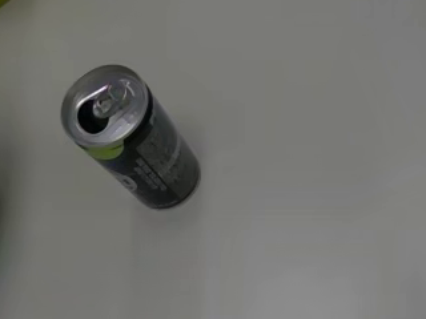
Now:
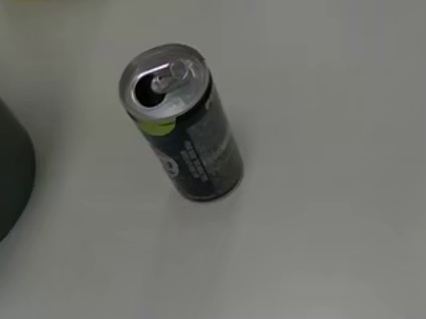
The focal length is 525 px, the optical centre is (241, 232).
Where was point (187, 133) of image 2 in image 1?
[137, 152]
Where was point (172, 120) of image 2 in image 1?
[120, 143]
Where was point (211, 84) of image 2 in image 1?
[151, 99]
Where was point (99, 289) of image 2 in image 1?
[82, 312]
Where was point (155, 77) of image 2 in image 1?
[95, 102]
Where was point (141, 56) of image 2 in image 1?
[78, 83]
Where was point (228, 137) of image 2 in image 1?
[179, 144]
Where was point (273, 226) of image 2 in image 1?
[239, 220]
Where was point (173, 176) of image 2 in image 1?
[133, 190]
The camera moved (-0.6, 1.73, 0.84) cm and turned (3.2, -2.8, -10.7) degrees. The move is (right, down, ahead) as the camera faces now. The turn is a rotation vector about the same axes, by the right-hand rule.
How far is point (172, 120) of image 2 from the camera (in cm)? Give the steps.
Match in image 1: (120, 143)
Lens distortion: small
With the camera's turn undone = (120, 143) rotated by (-3.2, 2.8, 10.7) degrees = (163, 155)
Shift in y = 155 − 120 = 35 px
Pixels from centre = 155 − 232 = -77 px
Depth = (focal length × move down − pixels from centre × move ahead) / shift = (525 × 1.73 − (-77) × 0.84) / 35 = (908.25 − (-64.68)) / 35 = 972.93 / 35 = 27.8 cm
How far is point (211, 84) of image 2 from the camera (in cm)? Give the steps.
Match in image 1: (151, 99)
Lens distortion: small
With the camera's turn undone = (151, 99) rotated by (-3.2, 2.8, 10.7) degrees = (201, 119)
Shift in y = 119 − 84 = 35 px
Pixels from centre = 119 − 232 = -113 px
Depth = (focal length × move down − pixels from centre × move ahead) / shift = (525 × 1.73 − (-113) × 0.84) / 35 = (908.25 − (-94.92)) / 35 = 1003.17 / 35 = 28.7 cm
